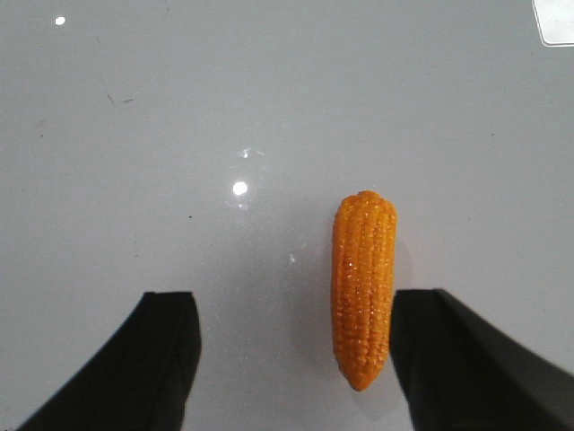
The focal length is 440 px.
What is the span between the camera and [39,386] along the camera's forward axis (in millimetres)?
332

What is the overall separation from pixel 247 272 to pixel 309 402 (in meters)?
0.11

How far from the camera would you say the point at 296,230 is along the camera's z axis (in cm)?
36.8

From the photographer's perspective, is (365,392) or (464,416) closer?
(464,416)

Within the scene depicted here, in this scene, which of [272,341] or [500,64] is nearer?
[272,341]

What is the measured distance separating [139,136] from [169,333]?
0.37 m

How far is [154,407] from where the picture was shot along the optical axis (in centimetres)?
7.8

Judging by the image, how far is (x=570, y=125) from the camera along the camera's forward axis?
1.247 ft

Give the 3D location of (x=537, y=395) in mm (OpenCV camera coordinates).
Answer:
(40, 30, 70)

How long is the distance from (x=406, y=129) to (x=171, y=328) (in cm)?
34.5

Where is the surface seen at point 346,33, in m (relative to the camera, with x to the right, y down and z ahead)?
(0.065, -0.179, 0.463)

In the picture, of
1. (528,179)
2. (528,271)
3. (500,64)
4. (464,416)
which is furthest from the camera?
(500,64)

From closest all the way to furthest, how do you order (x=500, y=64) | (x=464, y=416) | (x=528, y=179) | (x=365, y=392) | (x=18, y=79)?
(x=464, y=416) → (x=365, y=392) → (x=528, y=179) → (x=500, y=64) → (x=18, y=79)

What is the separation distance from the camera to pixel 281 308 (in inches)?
13.37

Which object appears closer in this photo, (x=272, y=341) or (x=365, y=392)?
(x=365, y=392)

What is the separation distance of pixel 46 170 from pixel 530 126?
0.45 m

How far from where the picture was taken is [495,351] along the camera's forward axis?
0.08 meters

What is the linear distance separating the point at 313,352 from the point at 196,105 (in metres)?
0.26

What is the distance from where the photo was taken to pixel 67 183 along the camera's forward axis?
1.372 ft

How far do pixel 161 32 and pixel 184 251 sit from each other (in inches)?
10.69

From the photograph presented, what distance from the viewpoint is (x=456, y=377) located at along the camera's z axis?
8.3 cm

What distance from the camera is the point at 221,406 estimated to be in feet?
1.03

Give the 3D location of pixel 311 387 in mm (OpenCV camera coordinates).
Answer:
(19, 128, 312)
